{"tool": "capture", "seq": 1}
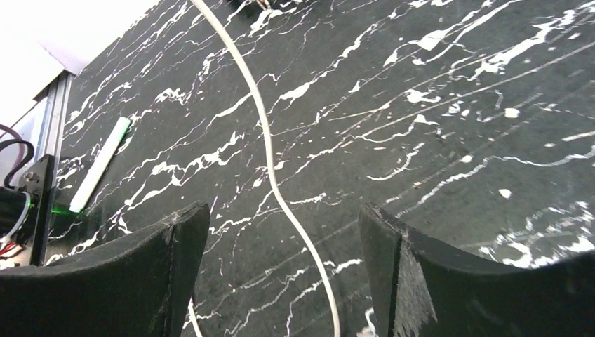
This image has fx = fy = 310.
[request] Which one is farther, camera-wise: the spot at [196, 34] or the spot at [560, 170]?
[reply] The spot at [196, 34]
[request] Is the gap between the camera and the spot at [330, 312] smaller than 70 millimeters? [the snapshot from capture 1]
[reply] No
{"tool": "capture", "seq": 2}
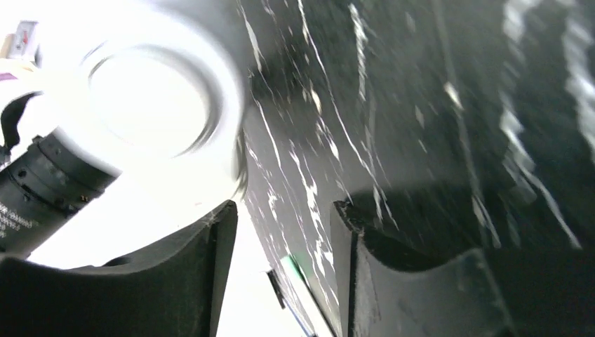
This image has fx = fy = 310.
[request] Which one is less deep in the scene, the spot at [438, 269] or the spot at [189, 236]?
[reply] The spot at [438, 269]
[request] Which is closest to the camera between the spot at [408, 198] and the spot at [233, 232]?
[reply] The spot at [408, 198]
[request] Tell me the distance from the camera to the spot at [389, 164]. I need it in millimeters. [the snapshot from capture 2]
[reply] 102 millimeters
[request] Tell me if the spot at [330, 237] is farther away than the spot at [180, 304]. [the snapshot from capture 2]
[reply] Yes
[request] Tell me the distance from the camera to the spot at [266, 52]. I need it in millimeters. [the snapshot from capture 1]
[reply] 303 millimeters
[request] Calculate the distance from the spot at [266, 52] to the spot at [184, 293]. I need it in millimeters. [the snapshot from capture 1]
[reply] 250 millimeters
